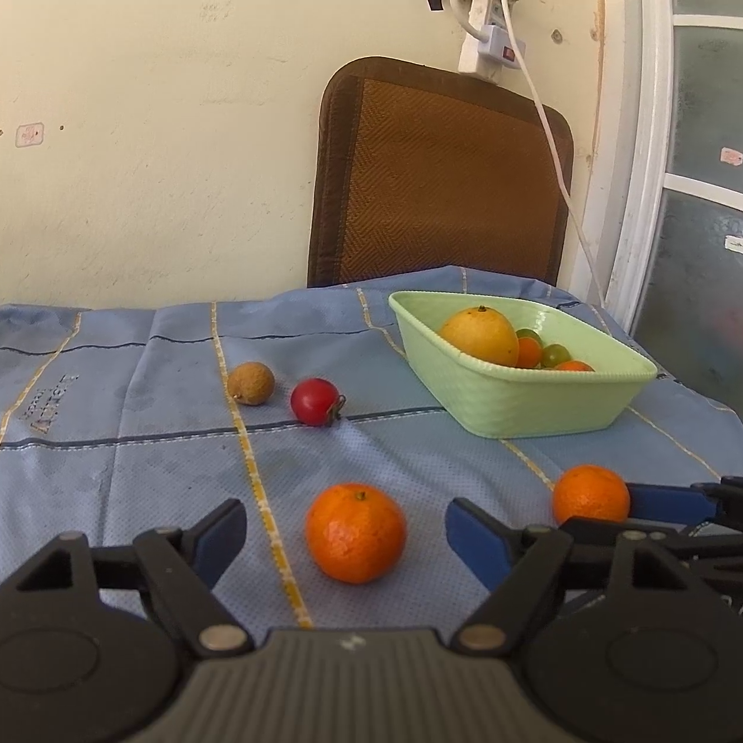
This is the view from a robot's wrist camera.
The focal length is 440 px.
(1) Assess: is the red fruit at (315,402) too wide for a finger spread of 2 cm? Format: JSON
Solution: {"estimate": true}
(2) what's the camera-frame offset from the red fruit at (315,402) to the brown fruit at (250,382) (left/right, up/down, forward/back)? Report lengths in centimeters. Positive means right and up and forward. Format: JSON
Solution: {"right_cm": -4.1, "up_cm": 1.2, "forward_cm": 1.6}
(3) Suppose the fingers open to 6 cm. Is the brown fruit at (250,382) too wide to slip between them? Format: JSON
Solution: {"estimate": false}
